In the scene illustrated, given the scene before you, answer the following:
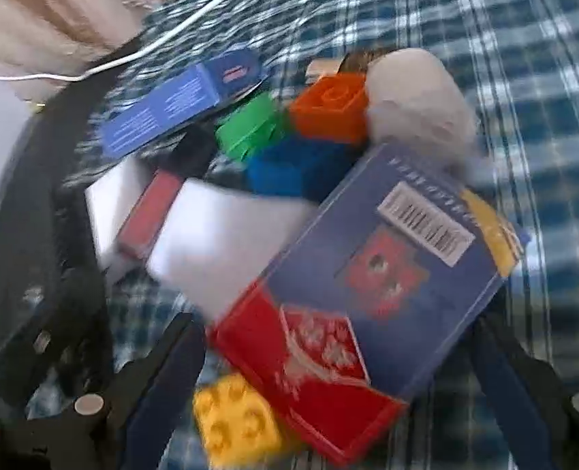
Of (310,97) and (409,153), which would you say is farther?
(310,97)

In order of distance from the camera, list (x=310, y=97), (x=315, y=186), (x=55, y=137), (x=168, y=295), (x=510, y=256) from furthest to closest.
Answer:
(x=55, y=137) > (x=168, y=295) > (x=310, y=97) > (x=315, y=186) > (x=510, y=256)

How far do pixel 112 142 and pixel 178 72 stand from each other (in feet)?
0.419

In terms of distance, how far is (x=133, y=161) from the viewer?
251mm

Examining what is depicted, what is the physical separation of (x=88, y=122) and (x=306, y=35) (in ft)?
0.918

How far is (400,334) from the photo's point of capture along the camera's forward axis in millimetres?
110

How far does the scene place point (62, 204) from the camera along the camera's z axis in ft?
0.554

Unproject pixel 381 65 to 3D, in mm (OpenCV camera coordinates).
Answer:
(37, -69, 159)

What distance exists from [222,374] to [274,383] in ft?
0.211

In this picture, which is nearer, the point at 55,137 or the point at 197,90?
the point at 197,90

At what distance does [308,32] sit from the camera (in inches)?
9.84

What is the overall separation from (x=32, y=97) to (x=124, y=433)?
2.435 feet

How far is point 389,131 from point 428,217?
4.3 cm

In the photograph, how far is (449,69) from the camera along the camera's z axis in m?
0.178

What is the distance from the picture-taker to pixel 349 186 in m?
0.126

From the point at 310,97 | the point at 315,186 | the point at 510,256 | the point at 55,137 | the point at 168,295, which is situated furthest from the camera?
the point at 55,137

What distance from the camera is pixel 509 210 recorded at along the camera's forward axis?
0.135m

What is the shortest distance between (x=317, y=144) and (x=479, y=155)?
0.067 metres

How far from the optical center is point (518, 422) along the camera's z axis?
2.88 inches

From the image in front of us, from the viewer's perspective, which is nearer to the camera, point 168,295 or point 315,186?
point 315,186

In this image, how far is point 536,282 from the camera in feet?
0.392

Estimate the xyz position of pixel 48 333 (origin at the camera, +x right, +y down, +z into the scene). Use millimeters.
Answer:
(-92, 38, 137)

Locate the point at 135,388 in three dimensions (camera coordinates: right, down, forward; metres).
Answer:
(-0.034, 0.033, 0.082)
